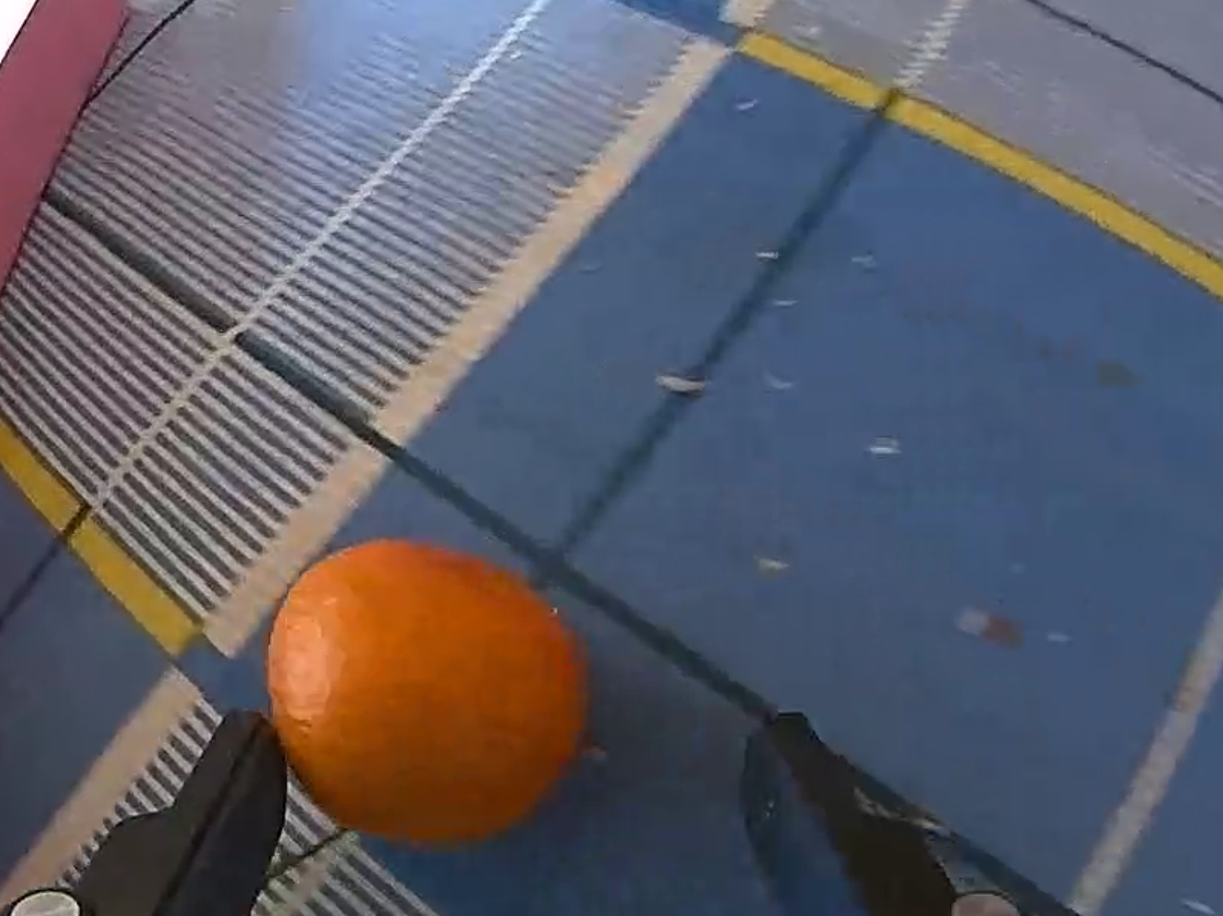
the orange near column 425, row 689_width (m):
0.04
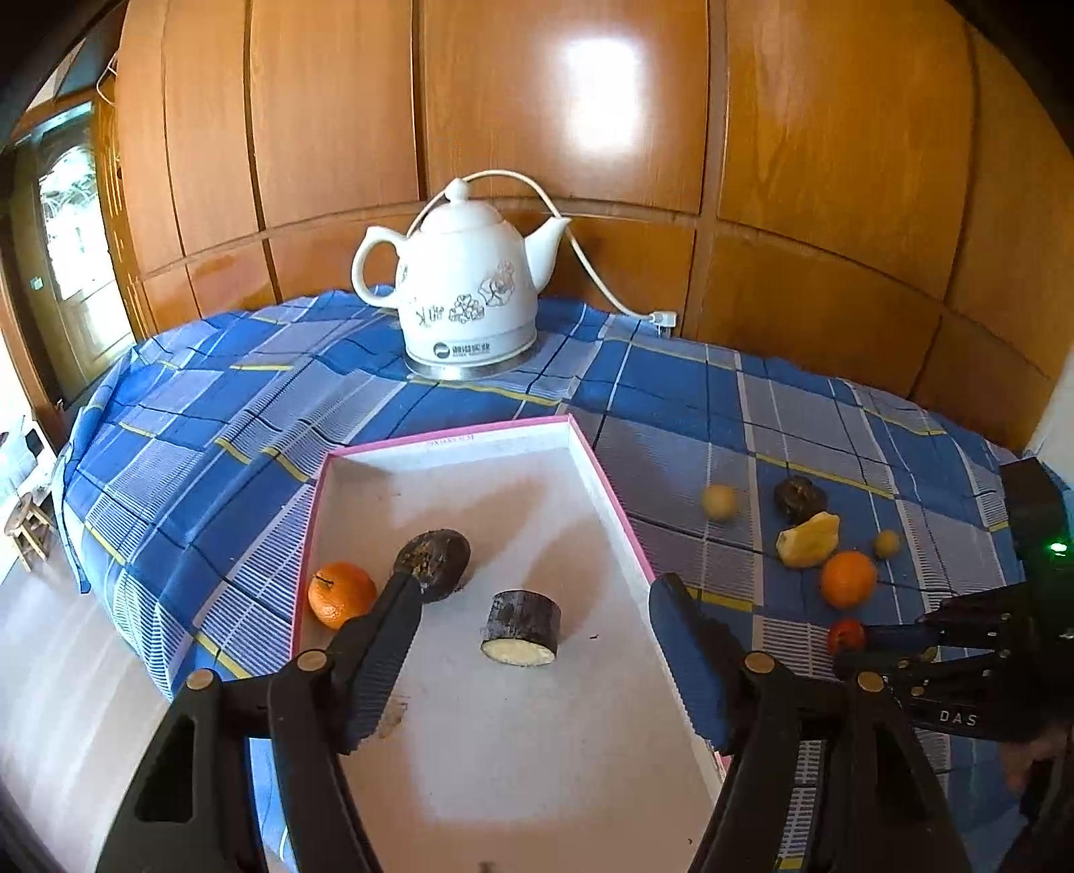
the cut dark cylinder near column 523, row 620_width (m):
0.03
